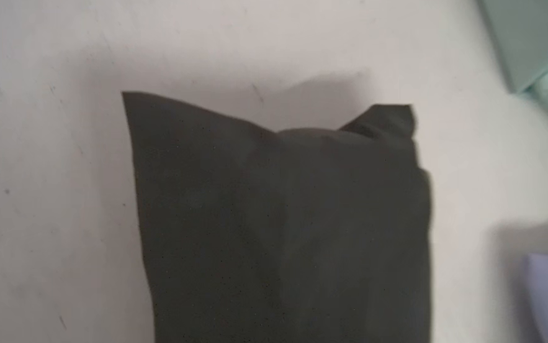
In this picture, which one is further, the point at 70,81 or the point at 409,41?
the point at 409,41

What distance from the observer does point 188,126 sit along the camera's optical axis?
0.101 metres

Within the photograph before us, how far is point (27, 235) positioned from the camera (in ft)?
0.350

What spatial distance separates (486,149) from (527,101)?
0.083 ft

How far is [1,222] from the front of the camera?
105mm

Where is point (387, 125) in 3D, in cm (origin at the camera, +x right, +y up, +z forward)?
(3.1, 1.1, 11.8)

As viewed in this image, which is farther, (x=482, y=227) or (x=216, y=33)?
(x=482, y=227)

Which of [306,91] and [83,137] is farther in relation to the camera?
[306,91]

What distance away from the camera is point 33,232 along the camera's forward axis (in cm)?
10.7

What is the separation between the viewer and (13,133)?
4.27 inches

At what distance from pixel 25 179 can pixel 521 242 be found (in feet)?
0.534

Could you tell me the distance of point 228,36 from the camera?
0.422 ft

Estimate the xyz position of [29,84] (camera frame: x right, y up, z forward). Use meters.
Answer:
(-0.066, 0.021, 0.111)

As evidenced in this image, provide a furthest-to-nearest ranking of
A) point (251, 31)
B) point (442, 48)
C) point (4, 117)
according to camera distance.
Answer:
1. point (442, 48)
2. point (251, 31)
3. point (4, 117)

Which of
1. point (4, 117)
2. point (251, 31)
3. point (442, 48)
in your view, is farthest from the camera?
point (442, 48)

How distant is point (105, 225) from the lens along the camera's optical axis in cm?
11.3

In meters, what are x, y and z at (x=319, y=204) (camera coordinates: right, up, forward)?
(0.011, -0.008, 0.103)

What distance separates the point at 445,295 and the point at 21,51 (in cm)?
14.7

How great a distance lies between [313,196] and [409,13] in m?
0.080

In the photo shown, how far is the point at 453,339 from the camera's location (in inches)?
5.58

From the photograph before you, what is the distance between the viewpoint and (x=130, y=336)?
11.2 cm

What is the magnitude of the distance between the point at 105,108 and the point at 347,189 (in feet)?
0.229
